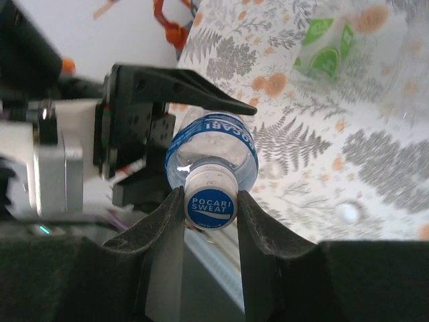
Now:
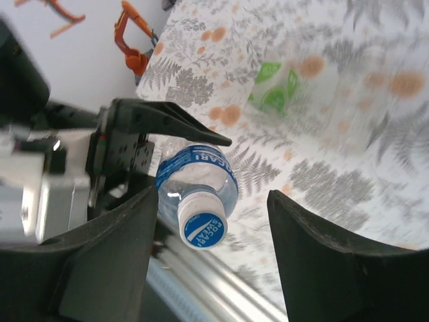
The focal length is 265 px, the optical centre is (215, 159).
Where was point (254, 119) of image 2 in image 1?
[301, 87]
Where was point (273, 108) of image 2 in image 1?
[324, 72]
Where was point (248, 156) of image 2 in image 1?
[294, 128]
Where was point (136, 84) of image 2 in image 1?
[177, 59]
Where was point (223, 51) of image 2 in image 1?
[266, 14]
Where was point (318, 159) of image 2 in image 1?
[376, 128]
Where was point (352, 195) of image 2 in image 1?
[419, 169]
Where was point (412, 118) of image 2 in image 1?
out of view
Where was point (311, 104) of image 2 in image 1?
[369, 64]
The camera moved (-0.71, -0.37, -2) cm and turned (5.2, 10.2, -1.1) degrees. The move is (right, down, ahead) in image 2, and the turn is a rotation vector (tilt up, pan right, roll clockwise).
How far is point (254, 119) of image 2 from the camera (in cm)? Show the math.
Same point in image 1: (301, 87)
Lens distortion: small
Without the rotation = (301, 87) rotated by (-5.2, -10.2, 1.1) degrees = (251, 116)
Parallax in x = 251 - 254 = -3 px, too small to triangulate
Estimated depth ≈ 50.1 cm
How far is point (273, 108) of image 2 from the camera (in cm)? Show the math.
Same point in image 1: (324, 72)
Lens distortion: small
Without the rotation = (324, 72) rotated by (-5.2, -10.2, 1.1) degrees = (271, 103)
Parallax in y = 103 - 108 = -5 px, too small to triangulate
Estimated depth ≈ 43.1 cm
